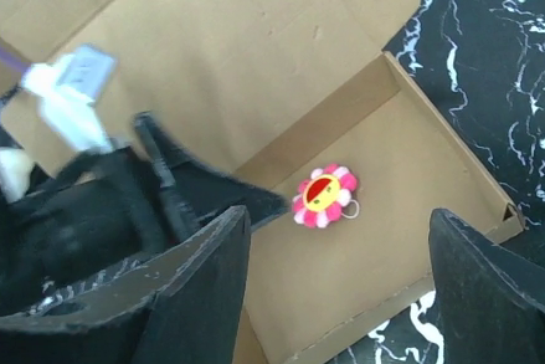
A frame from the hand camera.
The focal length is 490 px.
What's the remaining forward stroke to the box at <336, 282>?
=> Around 4.5 in.
